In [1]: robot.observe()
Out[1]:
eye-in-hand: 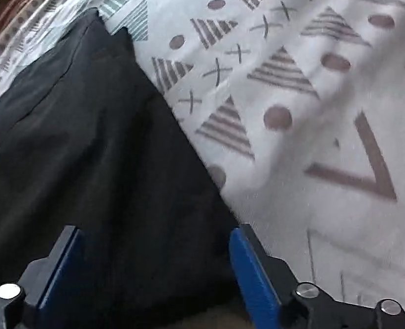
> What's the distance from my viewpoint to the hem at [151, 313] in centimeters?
13.6 cm.
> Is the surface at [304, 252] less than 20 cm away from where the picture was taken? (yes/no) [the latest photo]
Yes.
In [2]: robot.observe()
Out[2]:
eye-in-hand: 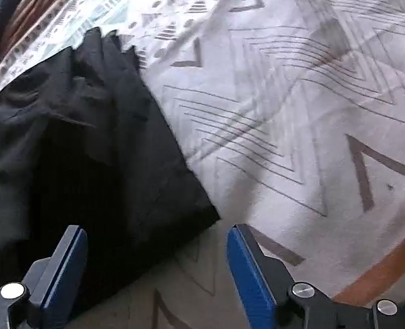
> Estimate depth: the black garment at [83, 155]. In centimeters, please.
21.3 cm.
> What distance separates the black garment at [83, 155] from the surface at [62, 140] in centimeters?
2.3 cm.
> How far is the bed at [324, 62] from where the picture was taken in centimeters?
19.6 cm.
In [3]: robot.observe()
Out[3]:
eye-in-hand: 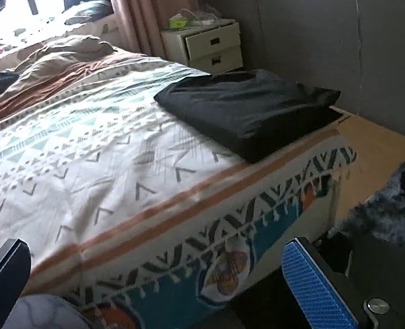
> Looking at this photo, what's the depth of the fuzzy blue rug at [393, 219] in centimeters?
85.1 cm.
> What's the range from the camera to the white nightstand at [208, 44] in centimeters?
181.1 cm.
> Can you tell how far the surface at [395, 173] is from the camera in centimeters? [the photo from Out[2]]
14.8 cm.
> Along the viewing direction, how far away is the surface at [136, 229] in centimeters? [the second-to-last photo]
18.6 cm.
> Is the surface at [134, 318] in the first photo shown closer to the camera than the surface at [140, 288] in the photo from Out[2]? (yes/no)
Yes.
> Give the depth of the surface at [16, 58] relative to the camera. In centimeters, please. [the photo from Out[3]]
166.9 cm.
